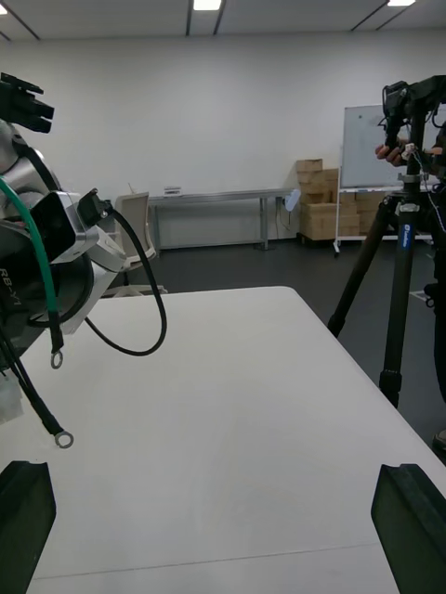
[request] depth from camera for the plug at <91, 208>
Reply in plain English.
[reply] I'd estimate 0.26 m.
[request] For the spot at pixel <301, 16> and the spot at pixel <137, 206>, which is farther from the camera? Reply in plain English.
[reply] The spot at pixel <301, 16> lies farther out.
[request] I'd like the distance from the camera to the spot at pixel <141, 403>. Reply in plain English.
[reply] Maybe 0.63 m.
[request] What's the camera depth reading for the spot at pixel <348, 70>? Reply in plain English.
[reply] About 4.52 m.
